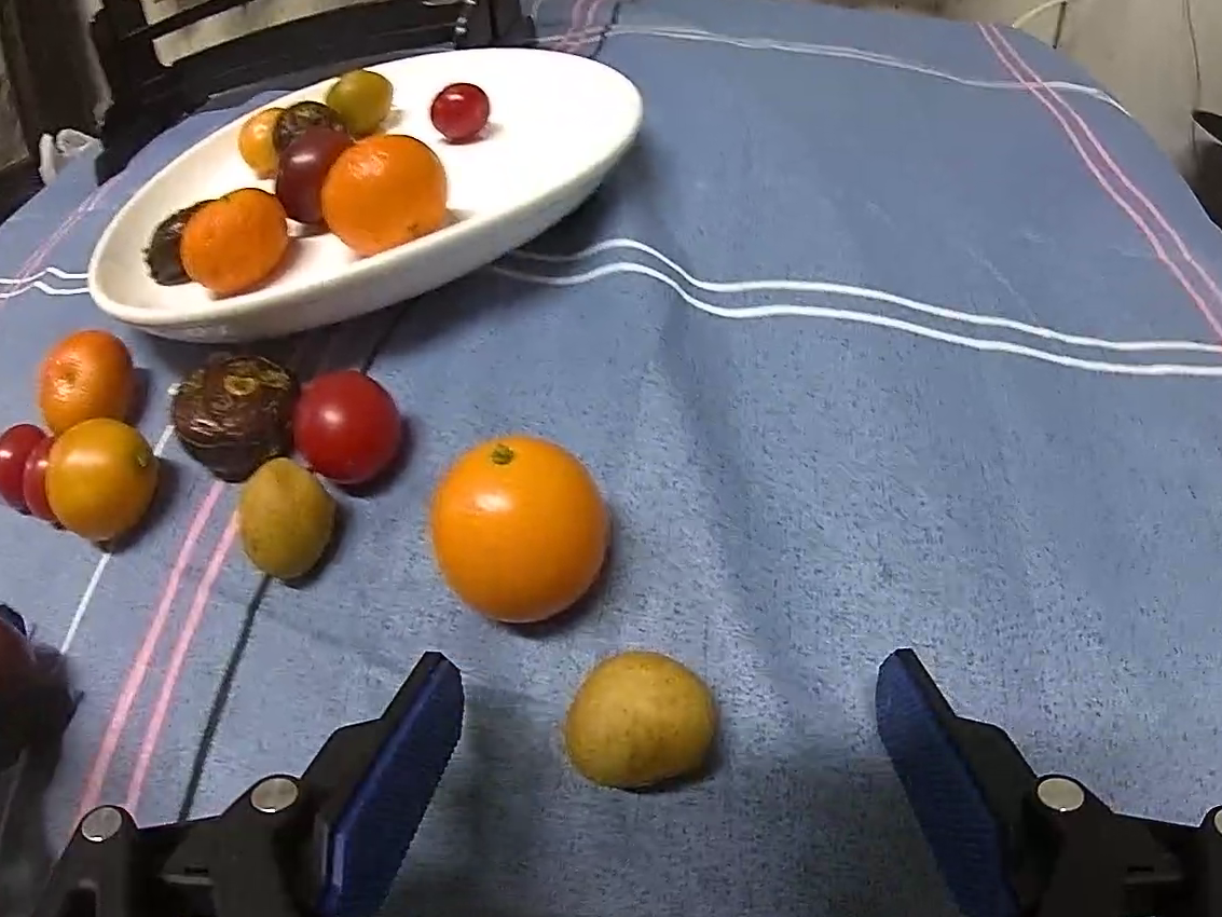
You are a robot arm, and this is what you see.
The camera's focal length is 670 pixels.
### Is the gripper opening of 0.05 m too narrow to fit around the small yellow fruit at pixel (x=640, y=721)?
A. Yes B. No
B

### If the small yellow fruit at pixel (x=640, y=721) were slid to the orange at pixel (x=519, y=527), which way would it move in the image, down or up?
A. up B. down
A

